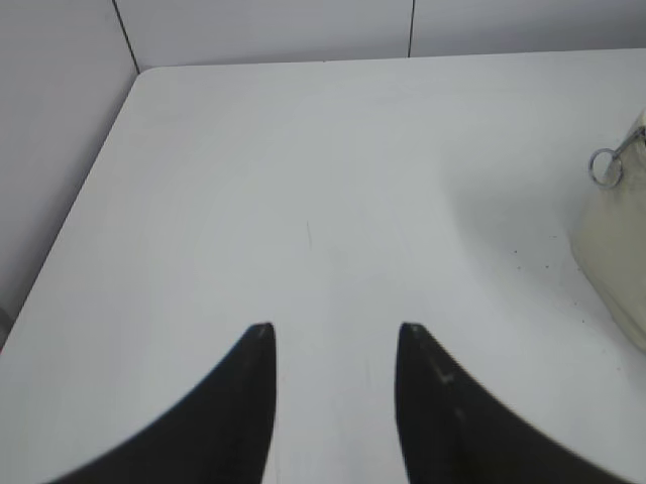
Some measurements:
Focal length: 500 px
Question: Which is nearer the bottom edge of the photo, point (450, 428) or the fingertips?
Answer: point (450, 428)

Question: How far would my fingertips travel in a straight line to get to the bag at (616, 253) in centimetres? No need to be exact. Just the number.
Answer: 35

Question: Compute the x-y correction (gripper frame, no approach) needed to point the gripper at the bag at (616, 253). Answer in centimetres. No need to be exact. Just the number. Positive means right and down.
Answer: [22, 8]

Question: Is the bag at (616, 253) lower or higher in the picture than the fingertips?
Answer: higher

